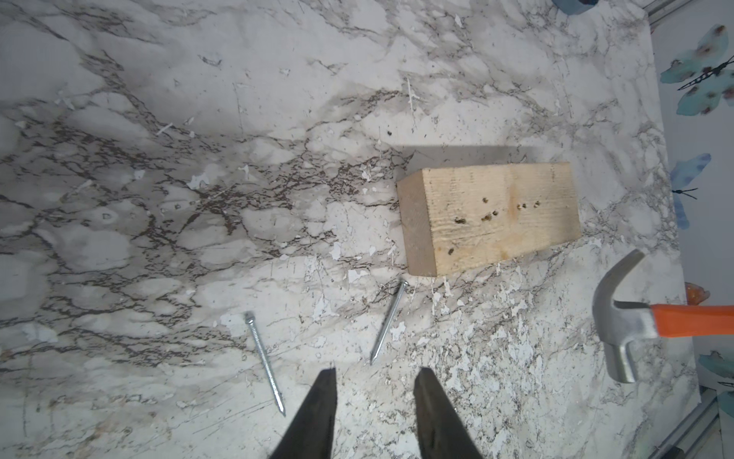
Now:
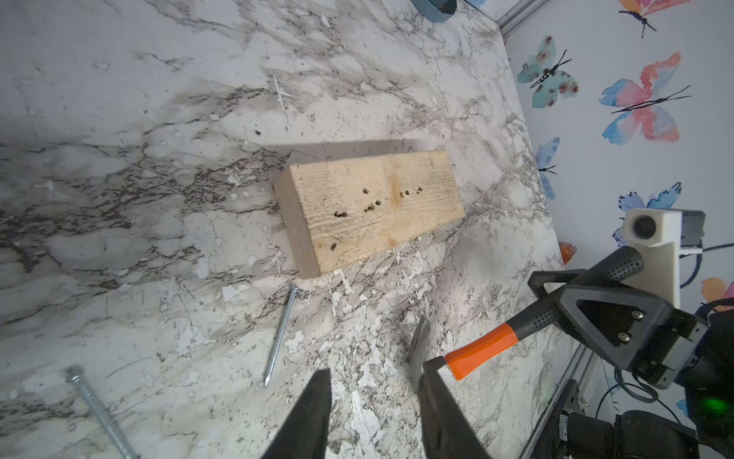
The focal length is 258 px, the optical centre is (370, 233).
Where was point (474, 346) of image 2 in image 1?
moved
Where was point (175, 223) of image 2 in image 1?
[321, 209]
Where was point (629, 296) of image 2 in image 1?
out of view
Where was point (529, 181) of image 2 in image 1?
[658, 205]
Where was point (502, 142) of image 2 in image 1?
[630, 155]
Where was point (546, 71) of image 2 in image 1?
[707, 70]
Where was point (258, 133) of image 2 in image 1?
[389, 134]
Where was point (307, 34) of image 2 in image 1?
[441, 35]
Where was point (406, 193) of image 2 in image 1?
[523, 206]
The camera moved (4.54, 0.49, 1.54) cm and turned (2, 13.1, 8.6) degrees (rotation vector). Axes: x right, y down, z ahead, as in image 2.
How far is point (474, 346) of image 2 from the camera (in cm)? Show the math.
In image 1: it moved, so can't triangulate
Estimated depth ≈ 21.4 cm
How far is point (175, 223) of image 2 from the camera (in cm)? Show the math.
In image 1: (321, 209)
Lens distortion: small
Corrected for the turn = (321, 209) rotated by (-2, -13.1, -8.6) degrees = (254, 229)
Shift in x = 254 - 175 = 79 px
Pixels from centre = 254 - 370 = -116 px
Depth = (focal length × move right - pixels from centre × move ahead) / shift = (258 × 4.54 - (-116) × 1.54) / 79 = (1171.32 - (-178.64)) / 79 = 1349.96 / 79 = 17.1 cm
